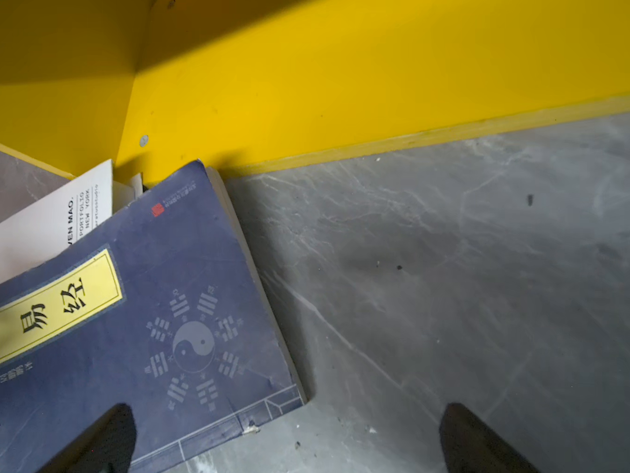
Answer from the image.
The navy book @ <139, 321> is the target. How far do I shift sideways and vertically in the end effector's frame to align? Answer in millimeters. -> 80 millimeters to the left, 29 millimeters down
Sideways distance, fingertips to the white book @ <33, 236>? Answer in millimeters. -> 196 millimeters to the left
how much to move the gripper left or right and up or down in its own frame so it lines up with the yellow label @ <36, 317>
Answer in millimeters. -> 149 millimeters to the left, 37 millimeters down
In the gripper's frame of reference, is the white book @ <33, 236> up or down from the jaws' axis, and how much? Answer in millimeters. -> 21 millimeters down
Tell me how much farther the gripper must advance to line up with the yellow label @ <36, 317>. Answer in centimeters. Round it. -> Approximately 9 centimeters
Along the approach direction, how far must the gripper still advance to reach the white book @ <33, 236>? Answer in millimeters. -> Approximately 163 millimeters
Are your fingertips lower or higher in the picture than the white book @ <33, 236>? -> Lower
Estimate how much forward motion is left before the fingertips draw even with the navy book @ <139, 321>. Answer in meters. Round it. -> Approximately 0.08 meters
